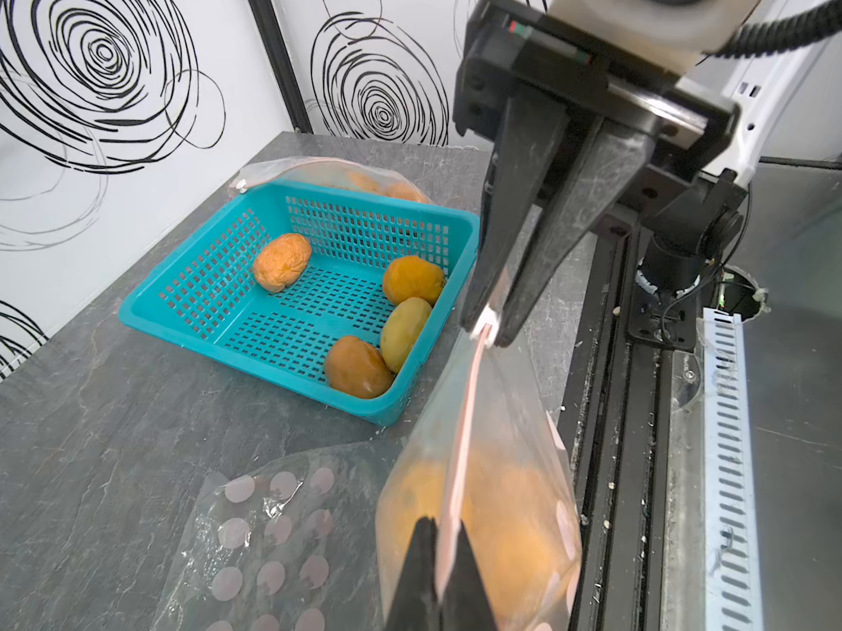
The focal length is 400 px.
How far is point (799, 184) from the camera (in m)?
0.587
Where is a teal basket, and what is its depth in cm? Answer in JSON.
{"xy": [198, 303], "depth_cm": 50.4}
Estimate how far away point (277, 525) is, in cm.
38.0
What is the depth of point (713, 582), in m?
0.315
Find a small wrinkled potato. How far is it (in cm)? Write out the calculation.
Location: (281, 262)
Endpoints: (259, 284), (305, 238)
Size in the image = sqrt((305 - 259)^2 + (284 - 238)^2) = 65 px
Real size: about 8.6 cm
Depth = focal length * real size / size in the image = 400 * 8.6 / 65 = 52.9 cm
